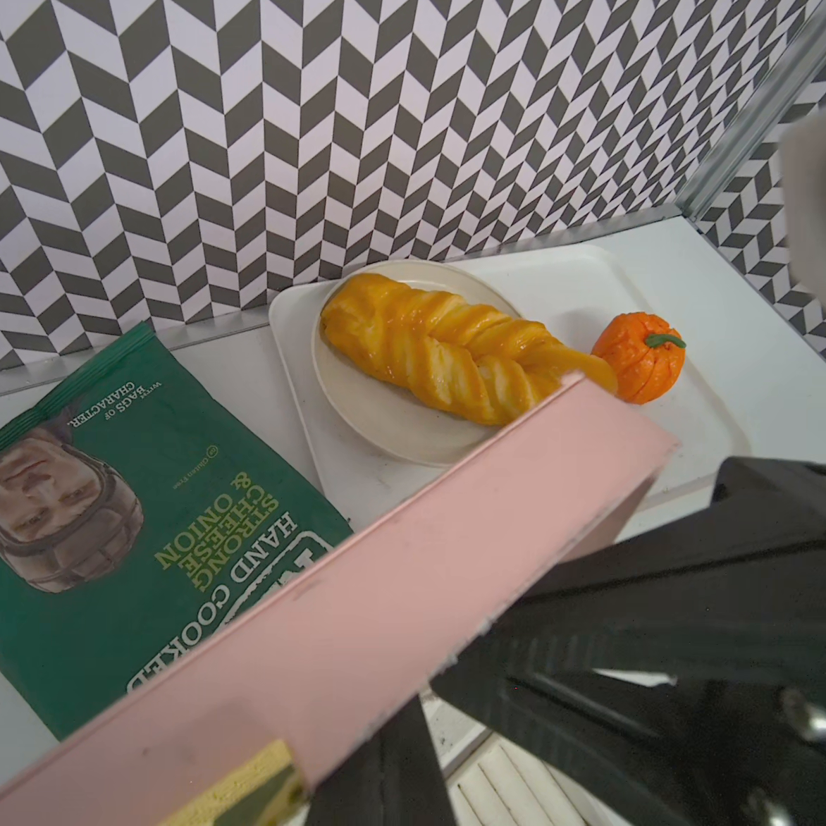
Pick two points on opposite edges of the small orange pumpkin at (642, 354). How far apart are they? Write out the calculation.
True size ~ 7.4 cm
Edge pixels: (619, 316), (665, 393)
Apparent size = sqrt((665 - 619)**2 + (393 - 316)**2) = 90 px
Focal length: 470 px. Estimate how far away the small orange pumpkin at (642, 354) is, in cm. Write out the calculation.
Distance = focal length * true size / apparent size = 470 * 7.4 / 90 = 38.6 cm
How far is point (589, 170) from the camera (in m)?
0.48
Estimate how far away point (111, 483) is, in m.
0.32
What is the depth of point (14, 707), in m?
0.26
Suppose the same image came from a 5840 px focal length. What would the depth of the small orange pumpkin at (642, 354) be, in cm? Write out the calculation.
Distance = focal length * true size / apparent size = 5840 * 7.4 / 90 = 480.2 cm
